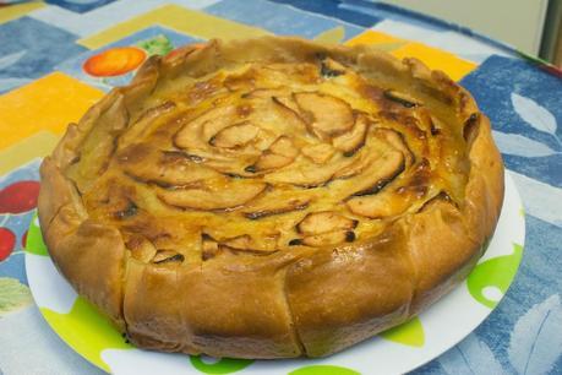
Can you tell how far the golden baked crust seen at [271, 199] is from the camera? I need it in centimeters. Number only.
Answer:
62.2
